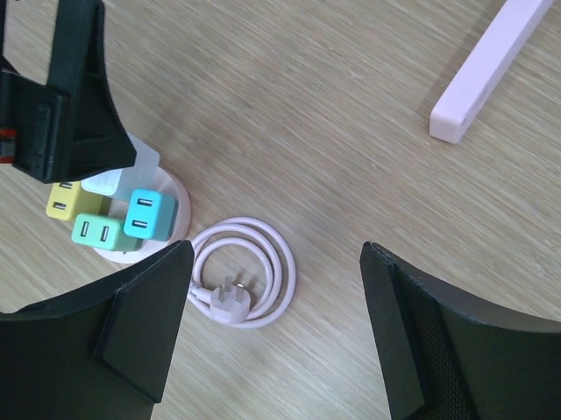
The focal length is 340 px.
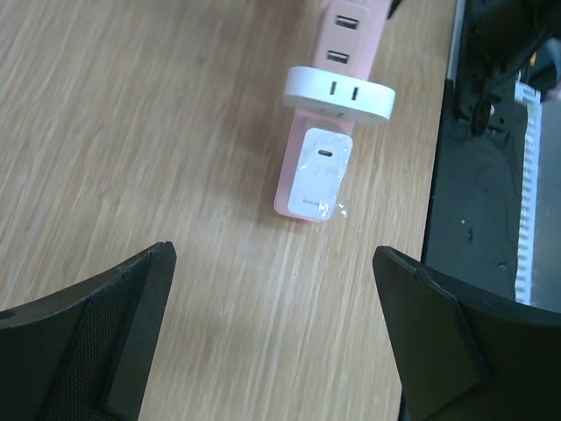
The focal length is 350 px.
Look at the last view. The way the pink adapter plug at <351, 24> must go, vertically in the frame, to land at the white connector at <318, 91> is down.
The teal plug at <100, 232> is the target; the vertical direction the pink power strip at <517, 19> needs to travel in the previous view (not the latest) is down.
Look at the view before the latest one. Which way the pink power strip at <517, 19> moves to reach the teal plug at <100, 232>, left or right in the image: left.
